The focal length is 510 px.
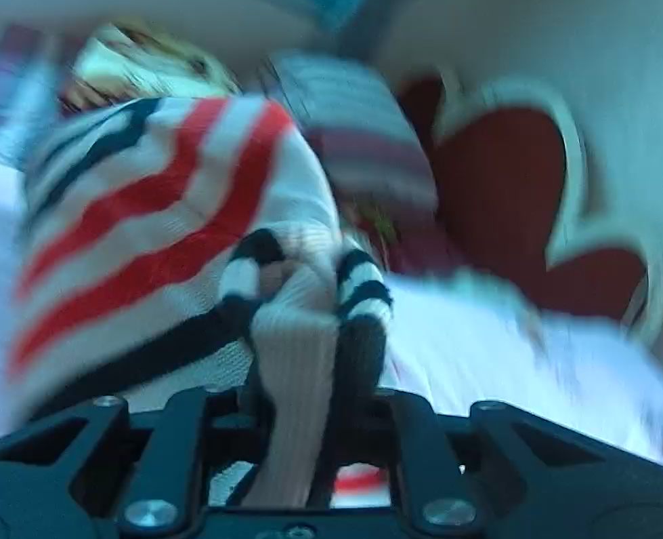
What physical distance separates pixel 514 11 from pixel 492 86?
378mm

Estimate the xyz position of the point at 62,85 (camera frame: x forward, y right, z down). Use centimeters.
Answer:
(109.9, -68.5, -46.8)

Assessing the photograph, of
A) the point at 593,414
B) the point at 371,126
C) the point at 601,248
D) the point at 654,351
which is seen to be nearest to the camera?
the point at 593,414

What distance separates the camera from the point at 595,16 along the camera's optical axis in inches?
53.91

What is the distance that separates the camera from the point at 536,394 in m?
0.57

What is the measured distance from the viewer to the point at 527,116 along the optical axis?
1.47m

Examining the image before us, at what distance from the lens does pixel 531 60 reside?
1.57 m

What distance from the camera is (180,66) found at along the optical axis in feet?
4.05

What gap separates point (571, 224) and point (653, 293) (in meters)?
0.32

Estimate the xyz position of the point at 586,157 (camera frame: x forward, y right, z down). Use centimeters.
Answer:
(132.9, 75.6, -32.0)

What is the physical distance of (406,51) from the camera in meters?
1.87

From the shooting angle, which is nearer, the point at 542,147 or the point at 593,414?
the point at 593,414

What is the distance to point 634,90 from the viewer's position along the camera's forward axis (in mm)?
1248

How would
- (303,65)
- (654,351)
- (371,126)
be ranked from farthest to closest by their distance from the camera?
(303,65), (371,126), (654,351)

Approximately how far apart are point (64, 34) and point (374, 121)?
105.5cm

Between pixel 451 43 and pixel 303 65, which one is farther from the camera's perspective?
pixel 451 43

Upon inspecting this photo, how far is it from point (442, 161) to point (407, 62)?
0.49m

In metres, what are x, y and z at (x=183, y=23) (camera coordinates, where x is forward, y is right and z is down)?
(1.515, -0.493, -0.834)

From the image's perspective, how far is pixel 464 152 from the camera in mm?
1652

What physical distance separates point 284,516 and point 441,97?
189.2 centimetres

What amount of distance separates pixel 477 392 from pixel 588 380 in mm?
330

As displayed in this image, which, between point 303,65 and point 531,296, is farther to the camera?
point 303,65

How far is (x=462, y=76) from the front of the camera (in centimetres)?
179.9
